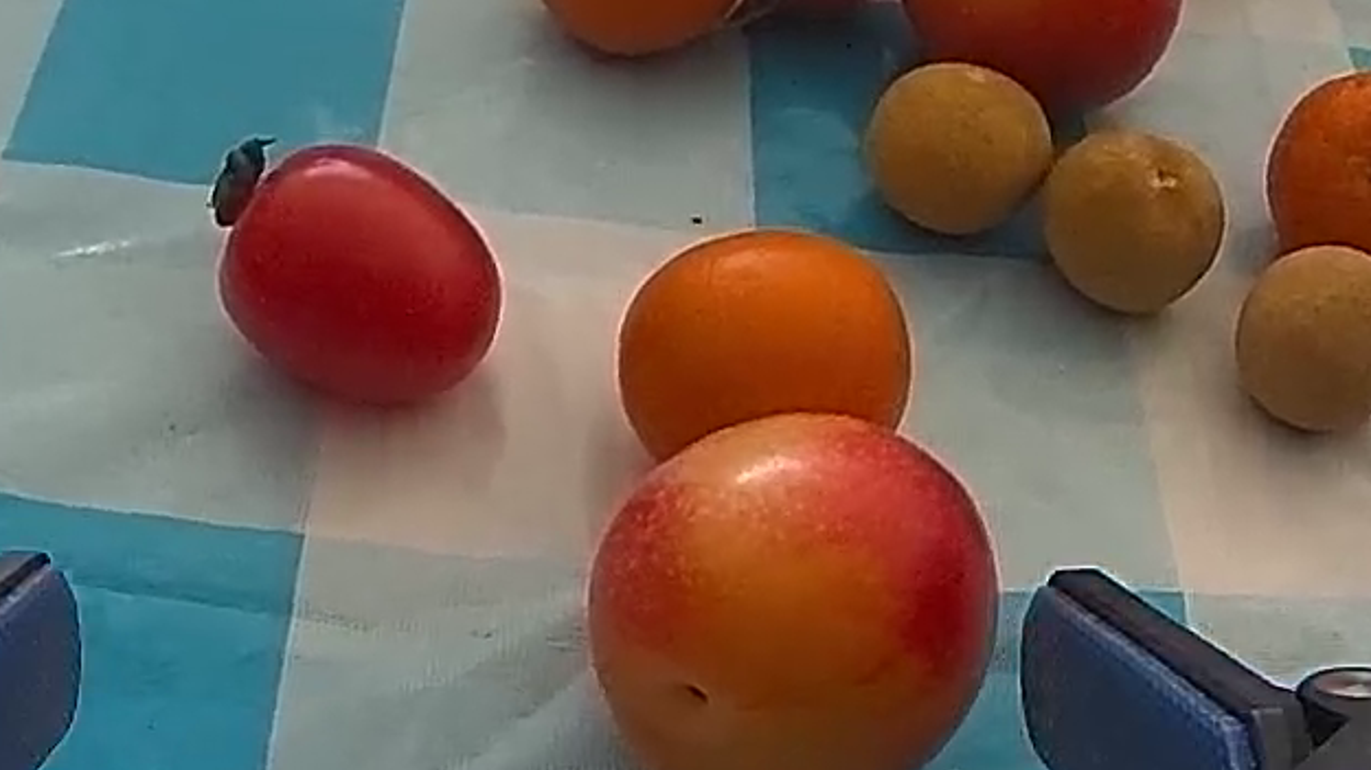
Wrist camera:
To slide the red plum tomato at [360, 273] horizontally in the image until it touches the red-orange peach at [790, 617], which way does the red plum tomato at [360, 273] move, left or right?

right

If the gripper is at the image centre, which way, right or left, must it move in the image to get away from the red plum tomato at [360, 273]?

right

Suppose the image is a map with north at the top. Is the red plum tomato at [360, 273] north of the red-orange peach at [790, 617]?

yes

